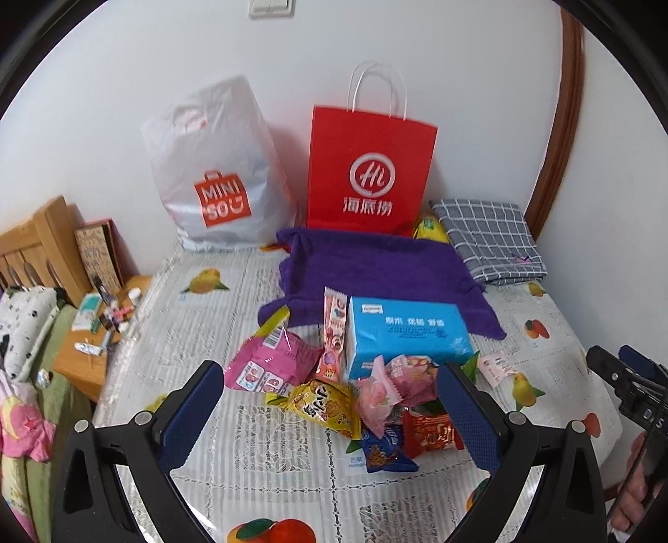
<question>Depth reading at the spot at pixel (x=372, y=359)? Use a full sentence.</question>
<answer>The camera sees the spot at pixel (x=372, y=359) at a depth of 27.2cm.</answer>
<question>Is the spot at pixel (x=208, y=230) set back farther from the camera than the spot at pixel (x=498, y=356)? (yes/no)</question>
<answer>Yes.</answer>
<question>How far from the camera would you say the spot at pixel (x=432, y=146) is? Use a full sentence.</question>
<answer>From the lens, the spot at pixel (x=432, y=146) is about 39.2cm away.</answer>
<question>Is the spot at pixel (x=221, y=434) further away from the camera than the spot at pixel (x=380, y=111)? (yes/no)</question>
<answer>No.</answer>
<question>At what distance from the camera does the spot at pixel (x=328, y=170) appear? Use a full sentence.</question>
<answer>The camera is separated from the spot at pixel (x=328, y=170) by 41.8cm.</answer>
